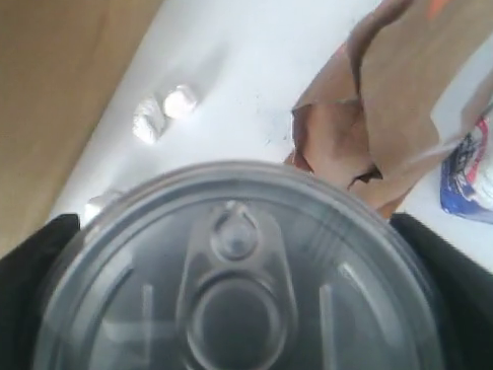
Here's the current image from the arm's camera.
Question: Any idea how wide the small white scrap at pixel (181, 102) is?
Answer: 22 mm

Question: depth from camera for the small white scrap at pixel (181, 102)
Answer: 298 mm

